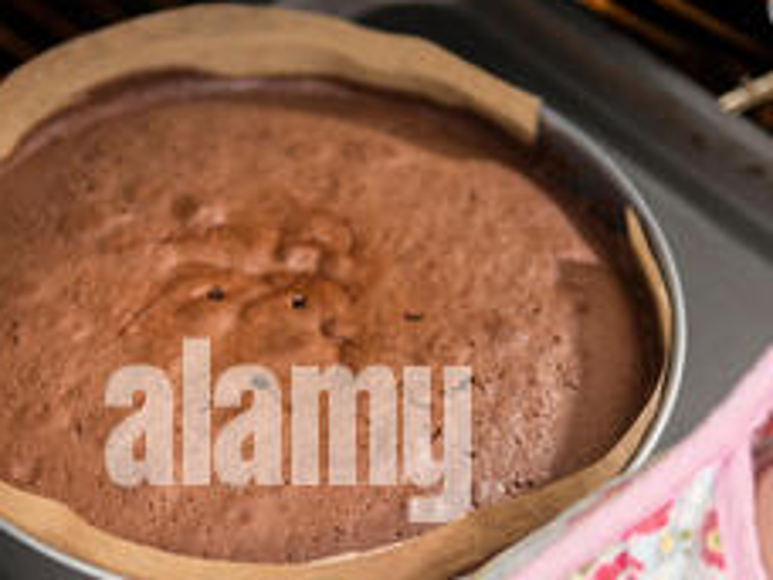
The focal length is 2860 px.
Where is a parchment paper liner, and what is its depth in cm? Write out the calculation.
Pixel: (228, 52)
Opposite edges: (18, 72), (500, 547)
Size in the image = sqrt((500 - 18)**2 + (547 - 72)**2) = 677 px
Physical size ~ 20.3 cm
Distance = focal length * physical size / size in the image = 2860 * 20.3 / 677 = 85.8 cm
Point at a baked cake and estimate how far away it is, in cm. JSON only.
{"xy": [272, 296], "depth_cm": 81.4}
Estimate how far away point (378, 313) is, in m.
0.813
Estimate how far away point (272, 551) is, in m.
0.771
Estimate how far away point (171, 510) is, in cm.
77.5
